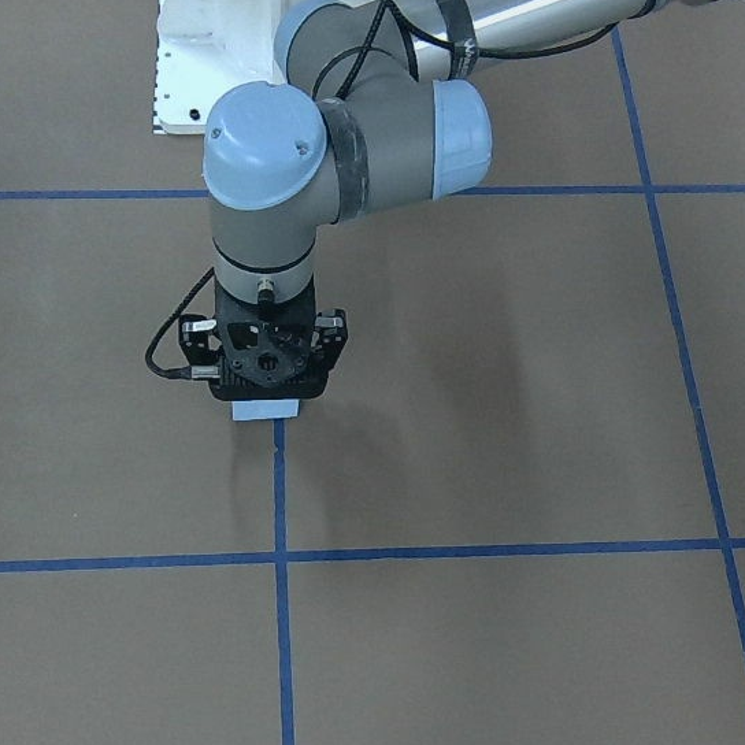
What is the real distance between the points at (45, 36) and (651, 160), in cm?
69.3
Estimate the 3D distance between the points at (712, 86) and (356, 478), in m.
0.640
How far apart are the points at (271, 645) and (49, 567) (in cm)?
20.4
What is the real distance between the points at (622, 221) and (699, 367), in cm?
18.7
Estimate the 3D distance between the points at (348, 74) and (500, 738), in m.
0.530
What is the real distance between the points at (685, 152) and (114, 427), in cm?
68.8
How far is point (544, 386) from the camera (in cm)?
91.8
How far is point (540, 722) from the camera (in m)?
0.783
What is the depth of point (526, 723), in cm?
78.2
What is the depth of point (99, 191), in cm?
98.5
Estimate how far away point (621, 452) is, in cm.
88.8
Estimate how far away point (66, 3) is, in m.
1.087
